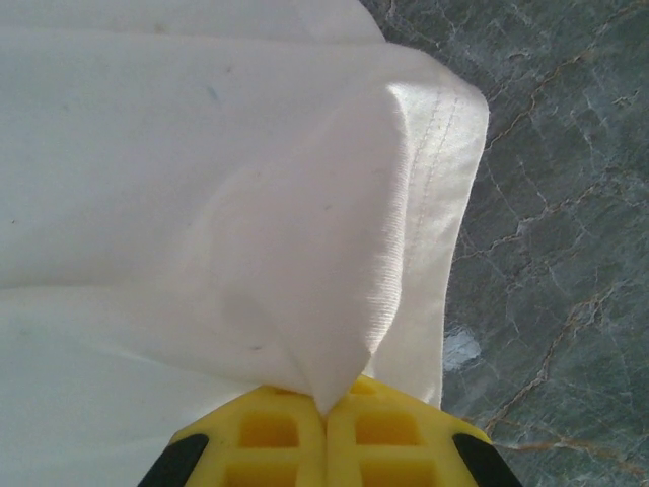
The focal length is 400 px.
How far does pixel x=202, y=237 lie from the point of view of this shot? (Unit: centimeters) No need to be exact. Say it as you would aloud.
Thirteen centimetres.
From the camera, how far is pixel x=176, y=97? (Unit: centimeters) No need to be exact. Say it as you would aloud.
Thirteen centimetres.
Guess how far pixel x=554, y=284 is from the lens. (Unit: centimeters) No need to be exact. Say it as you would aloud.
Fifteen centimetres.
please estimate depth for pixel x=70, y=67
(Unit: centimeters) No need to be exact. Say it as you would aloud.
Thirteen centimetres.
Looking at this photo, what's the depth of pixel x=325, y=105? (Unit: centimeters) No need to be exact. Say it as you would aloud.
Thirteen centimetres.
